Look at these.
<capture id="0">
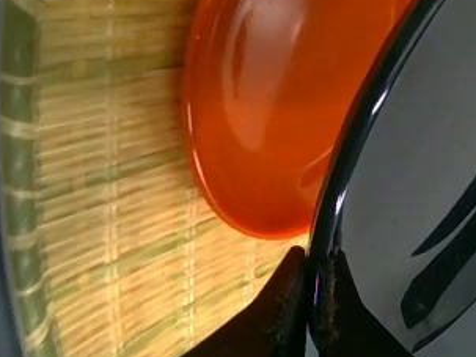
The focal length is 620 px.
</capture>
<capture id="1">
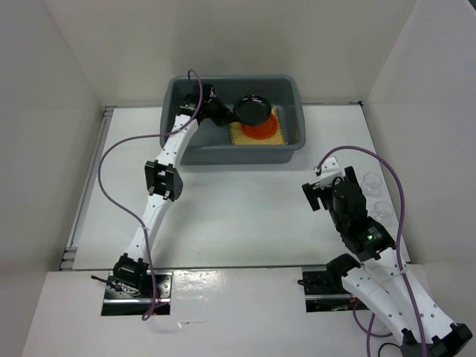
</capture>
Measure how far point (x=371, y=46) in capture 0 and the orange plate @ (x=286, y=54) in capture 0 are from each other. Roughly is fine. The 3D distance between point (x=371, y=46) in capture 0 and the orange plate @ (x=286, y=54) in capture 0 comes to 5 centimeters.
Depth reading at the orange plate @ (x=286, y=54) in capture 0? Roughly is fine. The orange plate @ (x=286, y=54) in capture 0 lies at roughly 23 centimeters from the camera.
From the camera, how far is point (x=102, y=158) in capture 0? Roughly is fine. The camera is separated from point (x=102, y=158) in capture 0 by 19 centimeters.
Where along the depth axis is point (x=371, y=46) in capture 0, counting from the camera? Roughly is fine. From the lens, point (x=371, y=46) in capture 0 is about 26 centimeters away.
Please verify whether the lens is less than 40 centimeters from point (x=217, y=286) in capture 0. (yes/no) yes
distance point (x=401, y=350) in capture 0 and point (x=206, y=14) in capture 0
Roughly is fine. Taking depth into account, point (x=401, y=350) in capture 0 and point (x=206, y=14) in capture 0 are 14 centimeters apart.
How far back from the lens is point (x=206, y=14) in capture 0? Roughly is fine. The estimated depth of point (x=206, y=14) in capture 0 from the camera is 20 centimeters.
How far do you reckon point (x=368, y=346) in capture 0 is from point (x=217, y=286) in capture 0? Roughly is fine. In the real scene, point (x=368, y=346) in capture 0 and point (x=217, y=286) in capture 0 are separated by 17 centimeters, point to point.
